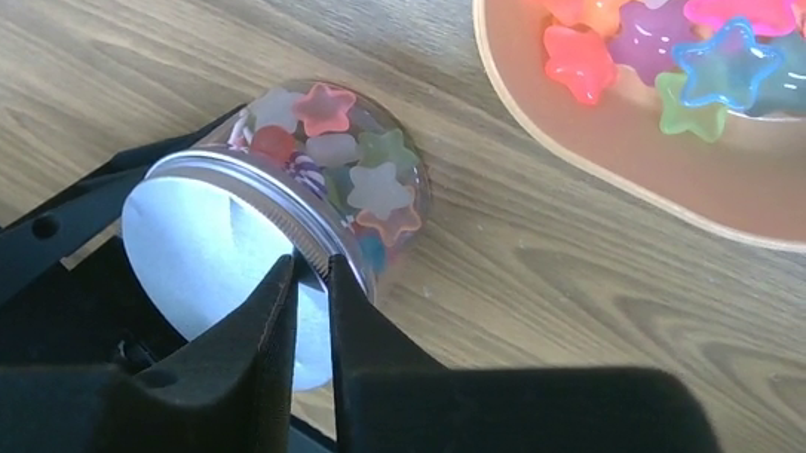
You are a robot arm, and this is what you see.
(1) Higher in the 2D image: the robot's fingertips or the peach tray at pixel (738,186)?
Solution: The peach tray at pixel (738,186)
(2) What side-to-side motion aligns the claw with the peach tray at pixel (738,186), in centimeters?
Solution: Right 10 centimetres
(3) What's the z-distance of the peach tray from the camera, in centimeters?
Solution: 13 centimetres
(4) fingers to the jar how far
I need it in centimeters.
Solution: 3 centimetres
